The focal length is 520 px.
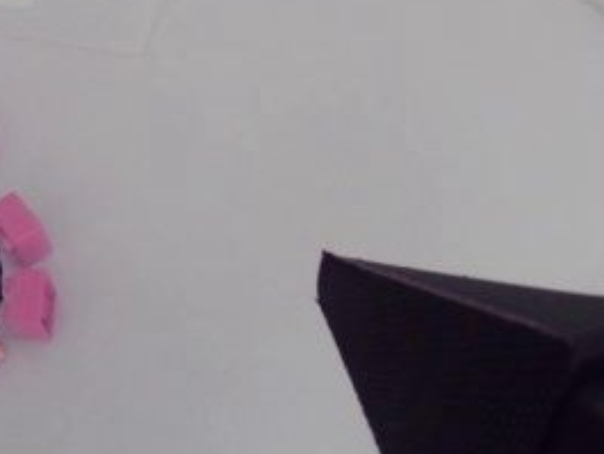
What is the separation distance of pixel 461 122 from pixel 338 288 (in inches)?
13.78

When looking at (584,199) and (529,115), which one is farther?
(529,115)

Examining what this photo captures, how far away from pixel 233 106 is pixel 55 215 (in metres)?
0.15

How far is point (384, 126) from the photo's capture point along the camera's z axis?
394mm

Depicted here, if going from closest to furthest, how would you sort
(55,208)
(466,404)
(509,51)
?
(466,404)
(55,208)
(509,51)

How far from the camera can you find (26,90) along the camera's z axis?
1.123 ft

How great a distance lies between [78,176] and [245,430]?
0.631 ft

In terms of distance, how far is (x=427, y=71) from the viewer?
0.44 metres

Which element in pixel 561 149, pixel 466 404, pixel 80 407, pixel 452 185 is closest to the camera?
pixel 466 404

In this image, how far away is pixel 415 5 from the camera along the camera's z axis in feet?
1.62

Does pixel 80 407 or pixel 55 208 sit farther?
pixel 55 208

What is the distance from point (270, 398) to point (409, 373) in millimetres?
211

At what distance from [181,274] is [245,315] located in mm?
45

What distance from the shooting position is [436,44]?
463 millimetres

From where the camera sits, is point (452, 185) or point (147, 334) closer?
point (147, 334)

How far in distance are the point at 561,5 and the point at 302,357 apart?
0.56 m

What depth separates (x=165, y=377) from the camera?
26.7 centimetres

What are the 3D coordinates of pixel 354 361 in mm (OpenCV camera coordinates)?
(11, 25, 96)

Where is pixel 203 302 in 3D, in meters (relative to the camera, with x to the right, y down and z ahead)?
(-0.055, 0.044, 0.294)

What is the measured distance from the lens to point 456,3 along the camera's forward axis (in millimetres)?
513

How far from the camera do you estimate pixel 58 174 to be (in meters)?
0.31

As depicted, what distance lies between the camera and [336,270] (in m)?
0.10

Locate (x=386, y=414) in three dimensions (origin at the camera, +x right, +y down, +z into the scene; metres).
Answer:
(0.016, 0.032, 0.085)
